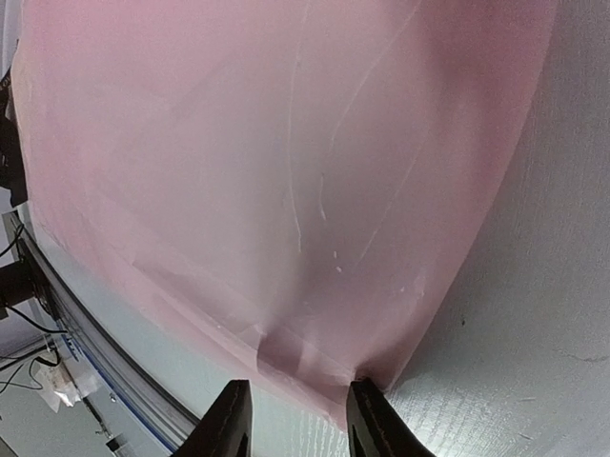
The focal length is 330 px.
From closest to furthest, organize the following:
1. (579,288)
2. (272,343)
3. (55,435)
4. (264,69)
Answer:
(579,288), (264,69), (272,343), (55,435)

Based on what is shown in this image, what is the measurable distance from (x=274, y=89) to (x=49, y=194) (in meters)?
0.301

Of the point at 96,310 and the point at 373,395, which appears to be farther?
the point at 96,310

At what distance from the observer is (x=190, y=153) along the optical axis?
0.106 metres

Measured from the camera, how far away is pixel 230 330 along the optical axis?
0.125 m

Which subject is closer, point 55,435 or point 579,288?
point 579,288

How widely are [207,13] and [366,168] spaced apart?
2.73 inches

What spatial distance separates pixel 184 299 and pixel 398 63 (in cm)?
12.5

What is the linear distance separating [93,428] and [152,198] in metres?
0.888

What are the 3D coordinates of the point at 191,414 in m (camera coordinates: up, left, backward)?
(-0.126, 0.073, -0.191)

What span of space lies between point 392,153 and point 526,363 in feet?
0.196

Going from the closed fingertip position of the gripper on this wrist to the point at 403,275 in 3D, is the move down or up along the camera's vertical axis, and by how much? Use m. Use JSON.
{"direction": "up", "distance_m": 0.040}

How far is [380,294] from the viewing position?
80mm

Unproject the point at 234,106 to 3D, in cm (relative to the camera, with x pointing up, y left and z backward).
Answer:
(3.5, 1.8, -8.9)

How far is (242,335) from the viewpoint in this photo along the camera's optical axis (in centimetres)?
12.1

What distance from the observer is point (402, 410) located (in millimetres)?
87

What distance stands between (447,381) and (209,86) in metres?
0.110

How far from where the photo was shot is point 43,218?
0.310m

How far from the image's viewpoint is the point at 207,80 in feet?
0.302

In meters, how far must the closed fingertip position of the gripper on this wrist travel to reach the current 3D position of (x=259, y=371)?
0.034

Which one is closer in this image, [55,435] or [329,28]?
[329,28]

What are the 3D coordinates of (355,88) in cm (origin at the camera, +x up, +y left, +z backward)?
(3.1, -1.3, -6.8)

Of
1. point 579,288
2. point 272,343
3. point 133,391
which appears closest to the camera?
point 579,288

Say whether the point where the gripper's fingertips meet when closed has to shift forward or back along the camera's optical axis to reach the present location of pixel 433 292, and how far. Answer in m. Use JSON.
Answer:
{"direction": "back", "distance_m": 0.023}

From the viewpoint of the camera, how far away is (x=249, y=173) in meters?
0.093

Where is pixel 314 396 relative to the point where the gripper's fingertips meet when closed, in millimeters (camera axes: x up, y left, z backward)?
(-9, -4, -14)

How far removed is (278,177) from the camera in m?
0.087
